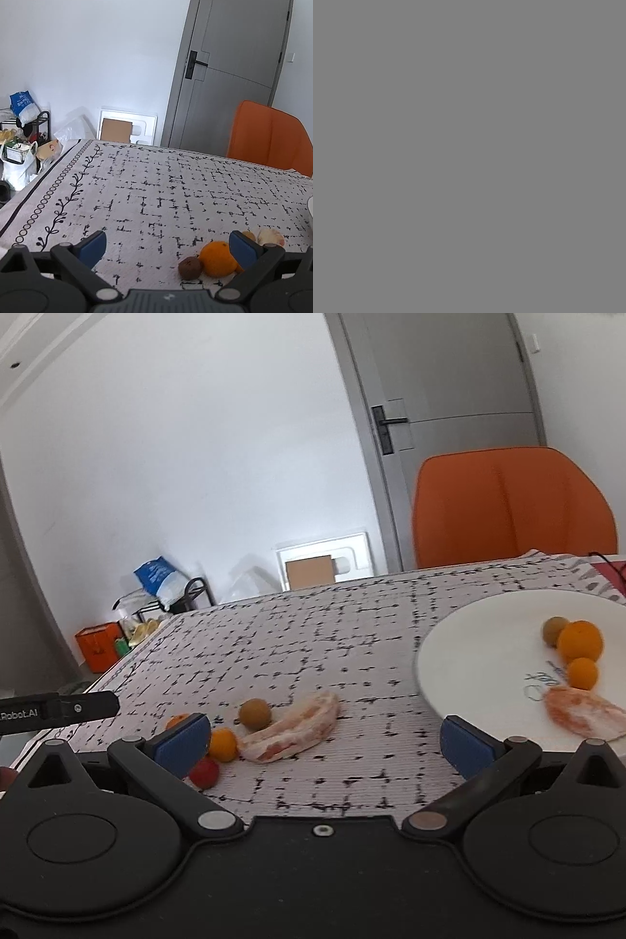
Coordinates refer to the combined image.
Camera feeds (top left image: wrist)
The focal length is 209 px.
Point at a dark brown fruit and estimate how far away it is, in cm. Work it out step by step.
Location: (191, 267)
Opposite edges: (177, 270), (202, 266)
Size in pixels = √((202 - 177)² + (270 - 266)²) = 25 px
Physical size ≈ 2.5 cm
Depth = focal length · physical size / size in pixels = 209 · 2.5 / 25 = 20.9 cm
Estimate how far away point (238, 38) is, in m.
1.305
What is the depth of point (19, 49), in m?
1.170
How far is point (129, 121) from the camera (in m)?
1.599
